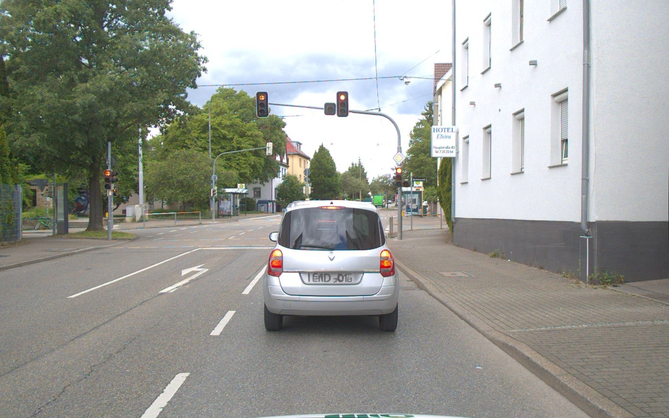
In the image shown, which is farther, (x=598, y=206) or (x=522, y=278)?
(x=522, y=278)

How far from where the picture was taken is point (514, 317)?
743 cm

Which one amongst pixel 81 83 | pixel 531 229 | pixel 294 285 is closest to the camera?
pixel 294 285

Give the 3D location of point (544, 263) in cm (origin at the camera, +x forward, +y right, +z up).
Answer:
(1215, 442, -119)

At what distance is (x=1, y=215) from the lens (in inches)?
783

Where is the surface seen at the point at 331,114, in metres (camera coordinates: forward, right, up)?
(24.13, -0.36, 3.74)

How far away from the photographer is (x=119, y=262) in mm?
15856

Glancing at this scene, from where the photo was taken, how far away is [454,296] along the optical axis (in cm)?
930

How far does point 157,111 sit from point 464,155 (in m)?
15.6

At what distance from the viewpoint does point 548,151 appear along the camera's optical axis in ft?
38.9

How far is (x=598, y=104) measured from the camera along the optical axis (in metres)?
9.91

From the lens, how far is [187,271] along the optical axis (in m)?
13.1

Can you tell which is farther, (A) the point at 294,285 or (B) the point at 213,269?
(B) the point at 213,269

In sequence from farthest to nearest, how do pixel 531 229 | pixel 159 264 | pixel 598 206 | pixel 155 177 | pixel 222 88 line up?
pixel 222 88, pixel 155 177, pixel 159 264, pixel 531 229, pixel 598 206

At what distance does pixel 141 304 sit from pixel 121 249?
12160 millimetres

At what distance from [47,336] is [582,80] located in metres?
9.59

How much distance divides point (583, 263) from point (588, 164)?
1.73 m

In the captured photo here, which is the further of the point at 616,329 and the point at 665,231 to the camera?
the point at 665,231

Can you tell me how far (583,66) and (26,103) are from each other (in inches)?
917

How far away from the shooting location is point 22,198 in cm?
2181

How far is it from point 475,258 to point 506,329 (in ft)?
26.2

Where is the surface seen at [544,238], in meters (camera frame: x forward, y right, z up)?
(12.16, 4.42, -0.67)

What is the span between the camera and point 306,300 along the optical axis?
20.9 ft
